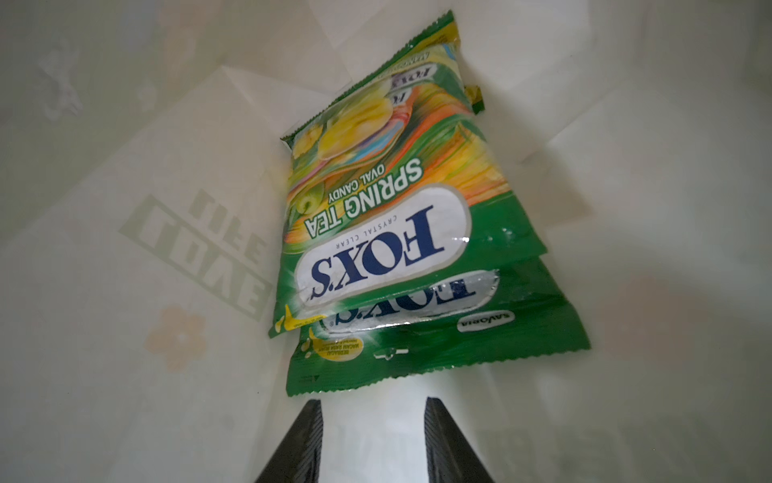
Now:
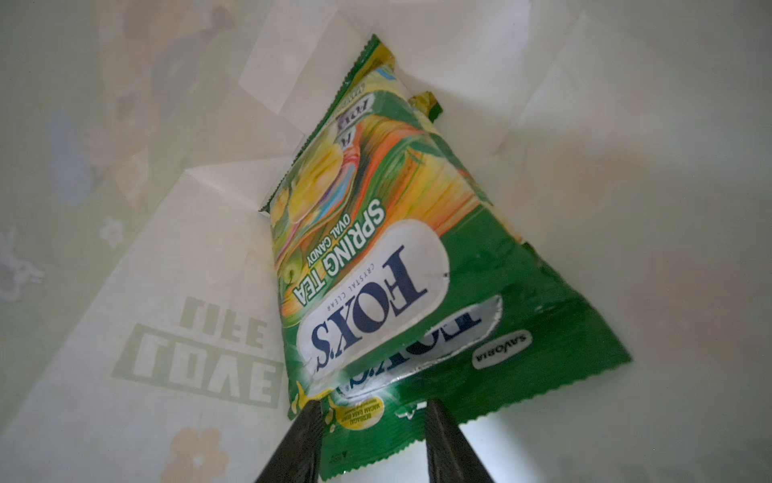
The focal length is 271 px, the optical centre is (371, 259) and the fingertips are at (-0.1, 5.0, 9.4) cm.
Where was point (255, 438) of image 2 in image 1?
[234, 339]
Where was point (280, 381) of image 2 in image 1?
[266, 300]
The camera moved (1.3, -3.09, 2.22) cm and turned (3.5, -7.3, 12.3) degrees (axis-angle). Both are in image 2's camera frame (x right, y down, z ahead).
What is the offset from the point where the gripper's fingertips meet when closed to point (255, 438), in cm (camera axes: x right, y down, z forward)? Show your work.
In image 1: (234, 339)
Lens distortion: small, but non-square pixels can throw off triangulation
Estimated depth ≈ 15.2 cm
Right of the camera ≈ -6.5 cm
Down from the camera ≈ 9.3 cm
From the fingertips = (right, down, depth) − fingertips = (-6.5, 9.3, 15.2) − (-0.1, 5.0, 9.4) = (-6.4, 4.3, 5.8) cm
Between the fingers? no
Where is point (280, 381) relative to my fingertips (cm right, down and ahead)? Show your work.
In image 1: (266, 300)
Lens distortion: small, but non-square pixels can throw off triangulation
Estimated depth ≈ 17.5 cm
Right of the camera ≈ -5.9 cm
Down from the camera ≈ 7.3 cm
From the fingertips = (right, down, depth) − fingertips = (-5.9, 7.3, 17.5) − (-0.1, 5.0, 9.4) = (-5.8, 2.3, 8.1) cm
Between the fingers? no
